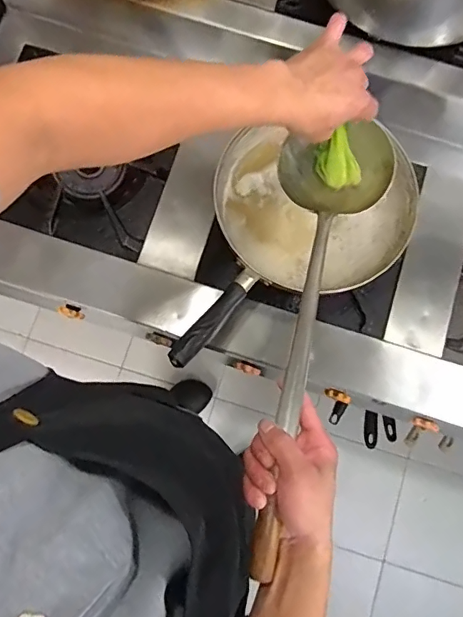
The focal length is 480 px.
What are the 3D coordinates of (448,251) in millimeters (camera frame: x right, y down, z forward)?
(529, -138, 1169)

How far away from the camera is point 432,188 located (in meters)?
1.225

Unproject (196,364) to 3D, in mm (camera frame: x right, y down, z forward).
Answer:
(-106, 168, 1444)

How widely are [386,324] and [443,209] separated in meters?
0.625

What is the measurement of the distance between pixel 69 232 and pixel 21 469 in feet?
1.850

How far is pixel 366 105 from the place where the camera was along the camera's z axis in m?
0.468

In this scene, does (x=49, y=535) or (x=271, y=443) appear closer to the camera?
(x=49, y=535)

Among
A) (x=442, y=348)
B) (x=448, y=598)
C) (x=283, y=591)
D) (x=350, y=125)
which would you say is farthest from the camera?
(x=448, y=598)

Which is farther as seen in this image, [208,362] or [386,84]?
[208,362]

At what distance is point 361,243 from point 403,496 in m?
0.969

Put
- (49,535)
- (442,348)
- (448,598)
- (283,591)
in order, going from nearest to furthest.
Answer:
(49,535)
(283,591)
(442,348)
(448,598)

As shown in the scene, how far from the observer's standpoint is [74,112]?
32.7 cm

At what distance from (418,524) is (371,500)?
0.138m

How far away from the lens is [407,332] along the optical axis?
726mm

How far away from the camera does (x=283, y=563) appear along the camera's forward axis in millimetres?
408

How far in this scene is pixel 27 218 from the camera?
2.474 ft

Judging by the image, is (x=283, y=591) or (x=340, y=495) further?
(x=340, y=495)

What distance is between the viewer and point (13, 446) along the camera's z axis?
0.248 metres

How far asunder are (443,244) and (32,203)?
943 mm

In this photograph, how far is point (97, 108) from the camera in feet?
1.098

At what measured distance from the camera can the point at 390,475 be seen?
54.58 inches

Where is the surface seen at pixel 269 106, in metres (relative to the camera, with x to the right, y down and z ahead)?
(0.034, -0.176, 0.419)

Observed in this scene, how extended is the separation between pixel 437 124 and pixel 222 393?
35.37 inches
